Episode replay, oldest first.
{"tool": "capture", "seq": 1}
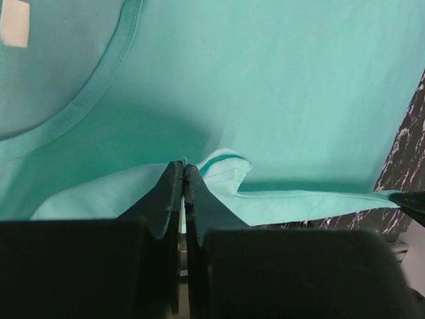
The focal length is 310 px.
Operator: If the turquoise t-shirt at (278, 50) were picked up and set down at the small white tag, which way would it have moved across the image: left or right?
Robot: left
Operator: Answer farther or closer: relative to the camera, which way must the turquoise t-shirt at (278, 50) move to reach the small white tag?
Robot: closer
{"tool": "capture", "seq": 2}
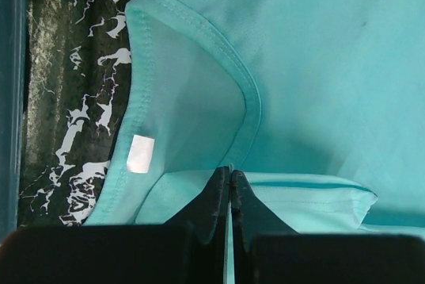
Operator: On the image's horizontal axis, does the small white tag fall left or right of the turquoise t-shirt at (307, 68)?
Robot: left
